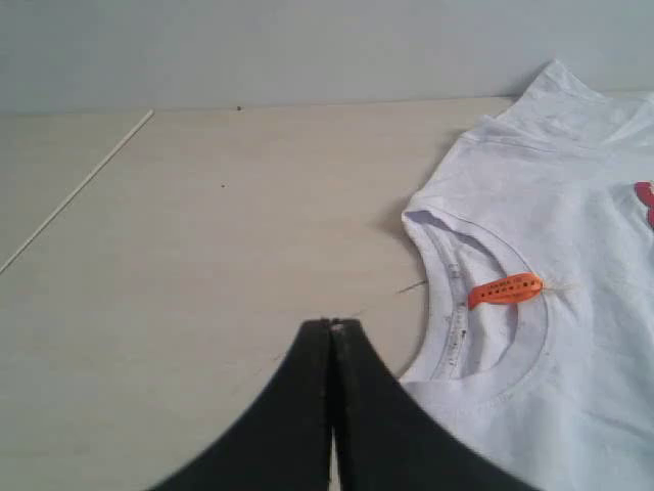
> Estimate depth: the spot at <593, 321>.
13.0 inches
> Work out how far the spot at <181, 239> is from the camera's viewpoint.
17.5 inches
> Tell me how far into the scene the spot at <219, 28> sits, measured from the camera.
22.9 inches
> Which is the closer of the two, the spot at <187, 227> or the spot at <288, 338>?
The spot at <288, 338>
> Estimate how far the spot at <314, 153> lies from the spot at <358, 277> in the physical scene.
8.0 inches
